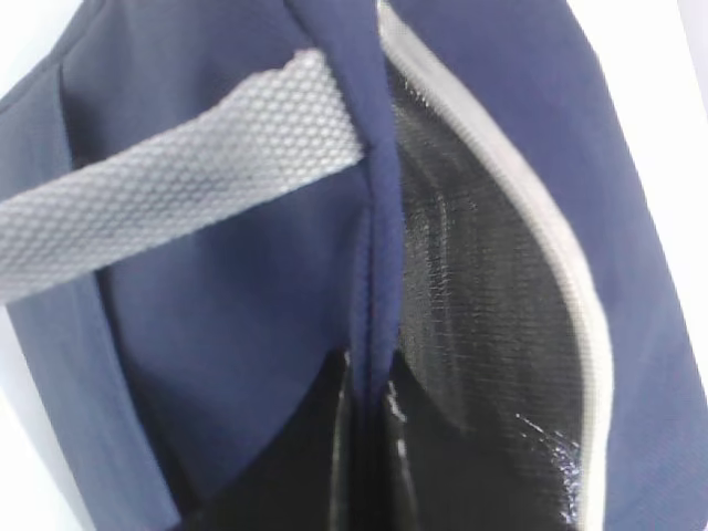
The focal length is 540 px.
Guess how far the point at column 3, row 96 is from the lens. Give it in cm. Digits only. 22.8
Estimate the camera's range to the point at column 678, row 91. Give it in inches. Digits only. 25.8
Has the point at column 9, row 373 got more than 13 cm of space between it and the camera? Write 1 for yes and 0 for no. 1
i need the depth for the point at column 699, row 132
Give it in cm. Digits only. 67.6
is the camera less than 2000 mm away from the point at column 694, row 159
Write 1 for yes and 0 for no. 1
